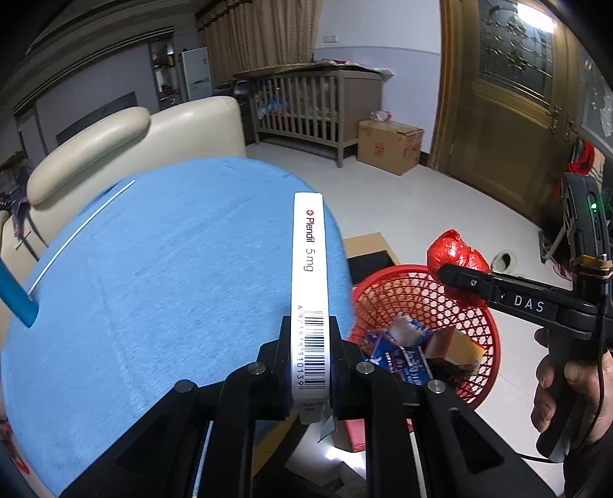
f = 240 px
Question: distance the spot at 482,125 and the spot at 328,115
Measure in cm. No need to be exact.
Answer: 135 cm

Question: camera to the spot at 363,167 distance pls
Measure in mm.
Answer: 1894 mm

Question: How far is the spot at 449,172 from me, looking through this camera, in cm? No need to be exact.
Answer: 182 cm

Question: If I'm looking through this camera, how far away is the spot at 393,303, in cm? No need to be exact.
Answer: 38 cm

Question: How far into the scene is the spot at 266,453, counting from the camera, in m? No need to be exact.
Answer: 0.15 m

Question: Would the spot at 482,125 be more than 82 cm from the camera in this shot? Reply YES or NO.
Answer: YES

